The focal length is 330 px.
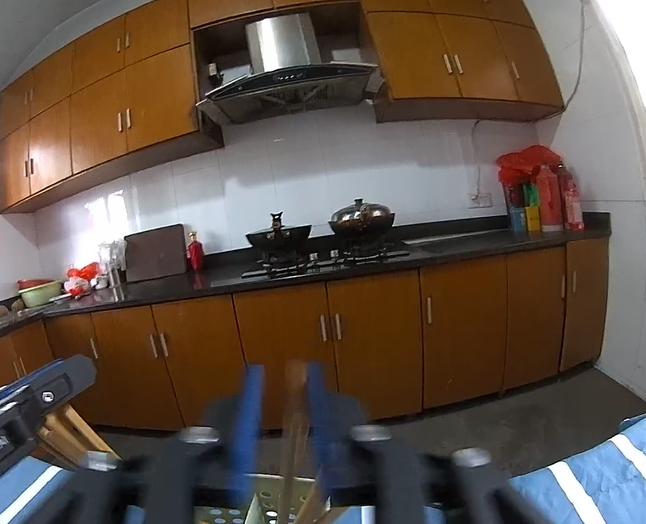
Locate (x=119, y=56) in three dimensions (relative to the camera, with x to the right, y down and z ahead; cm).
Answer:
(-109.1, -120.2, 135.0)

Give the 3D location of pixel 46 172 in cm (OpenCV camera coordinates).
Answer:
(-161.2, -58.5, 142.3)

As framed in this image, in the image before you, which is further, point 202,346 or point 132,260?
point 132,260

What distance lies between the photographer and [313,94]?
5.076 ft

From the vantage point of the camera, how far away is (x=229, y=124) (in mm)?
1762

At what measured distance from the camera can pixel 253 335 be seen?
1.33 m

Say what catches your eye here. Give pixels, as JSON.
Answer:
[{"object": "blurred chopstick", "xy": [297, 422]}]

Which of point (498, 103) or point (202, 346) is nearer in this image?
point (202, 346)

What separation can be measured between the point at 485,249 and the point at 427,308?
0.36 meters

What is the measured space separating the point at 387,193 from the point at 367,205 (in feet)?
1.26

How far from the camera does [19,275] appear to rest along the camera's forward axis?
161.5 cm

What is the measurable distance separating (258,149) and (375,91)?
729 millimetres

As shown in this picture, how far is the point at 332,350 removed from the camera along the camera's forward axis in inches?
52.77

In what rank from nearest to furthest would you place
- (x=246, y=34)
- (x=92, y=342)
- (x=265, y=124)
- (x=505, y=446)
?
(x=505, y=446) → (x=92, y=342) → (x=246, y=34) → (x=265, y=124)

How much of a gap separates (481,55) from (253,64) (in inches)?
47.54

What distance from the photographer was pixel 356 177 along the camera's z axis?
1.82 metres

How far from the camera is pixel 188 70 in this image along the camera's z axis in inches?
54.27

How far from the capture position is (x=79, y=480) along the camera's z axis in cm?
4.8
